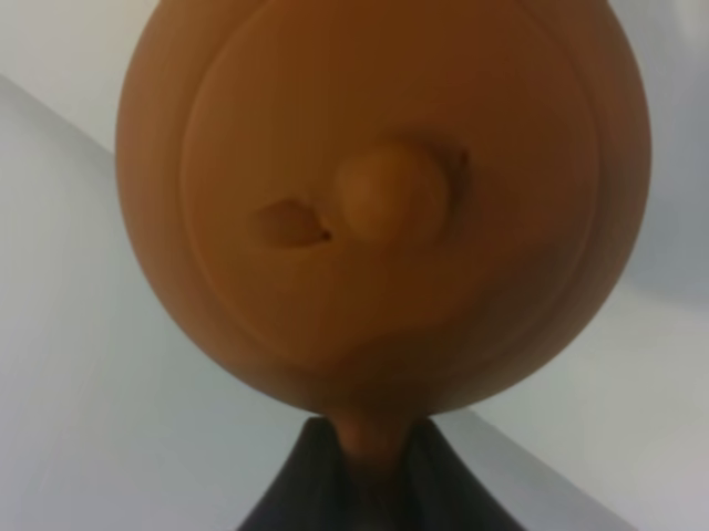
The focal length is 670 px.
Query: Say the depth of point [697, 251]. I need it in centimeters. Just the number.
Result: 19.3
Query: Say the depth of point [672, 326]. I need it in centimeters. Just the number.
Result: 22.2
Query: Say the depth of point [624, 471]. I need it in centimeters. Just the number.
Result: 31.9
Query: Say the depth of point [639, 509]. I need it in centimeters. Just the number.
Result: 33.6
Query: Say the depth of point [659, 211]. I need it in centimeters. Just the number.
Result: 19.0
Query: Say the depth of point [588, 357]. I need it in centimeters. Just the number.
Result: 26.6
